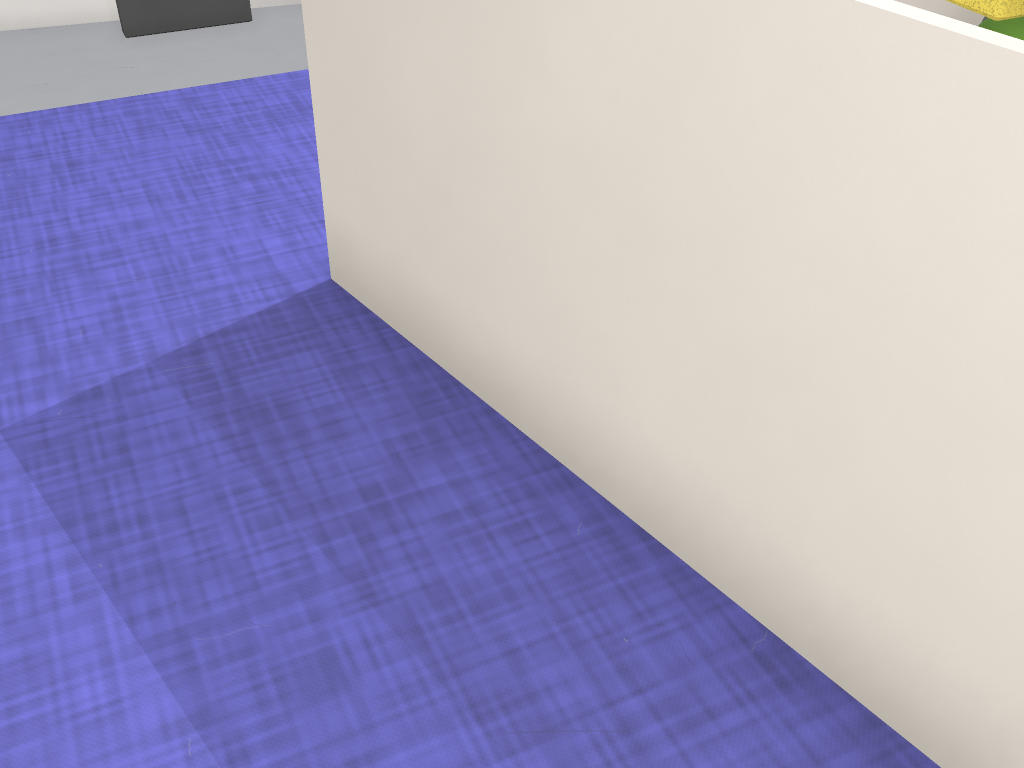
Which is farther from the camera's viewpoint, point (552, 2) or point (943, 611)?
point (552, 2)

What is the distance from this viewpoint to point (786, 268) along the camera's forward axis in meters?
0.229

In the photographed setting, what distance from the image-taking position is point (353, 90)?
0.348m

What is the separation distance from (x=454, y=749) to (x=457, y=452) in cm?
11.0

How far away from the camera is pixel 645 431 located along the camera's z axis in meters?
0.295

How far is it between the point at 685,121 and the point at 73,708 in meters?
0.213

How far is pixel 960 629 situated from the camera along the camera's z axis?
0.231m

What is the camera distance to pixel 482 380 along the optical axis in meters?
0.357

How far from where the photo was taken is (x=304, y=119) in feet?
1.784

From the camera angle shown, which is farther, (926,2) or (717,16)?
(926,2)

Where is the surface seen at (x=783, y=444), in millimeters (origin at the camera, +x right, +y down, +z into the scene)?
(68, 15, 252)

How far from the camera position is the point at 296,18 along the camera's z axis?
2511 mm

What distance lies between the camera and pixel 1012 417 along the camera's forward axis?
0.199 meters

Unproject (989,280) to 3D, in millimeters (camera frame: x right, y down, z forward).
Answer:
(90, -20, 192)

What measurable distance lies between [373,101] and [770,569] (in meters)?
0.197

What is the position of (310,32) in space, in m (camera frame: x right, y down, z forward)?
(-0.071, -0.123, 0.355)

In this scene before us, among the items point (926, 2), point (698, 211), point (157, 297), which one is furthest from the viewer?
point (926, 2)

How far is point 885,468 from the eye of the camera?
230mm

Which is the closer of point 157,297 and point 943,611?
point 943,611

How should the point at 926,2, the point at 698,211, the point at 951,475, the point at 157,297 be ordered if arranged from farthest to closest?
the point at 926,2 > the point at 157,297 > the point at 698,211 > the point at 951,475

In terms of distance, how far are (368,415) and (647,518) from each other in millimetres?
106

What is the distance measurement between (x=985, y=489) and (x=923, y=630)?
4.7cm

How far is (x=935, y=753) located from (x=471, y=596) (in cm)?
12.8
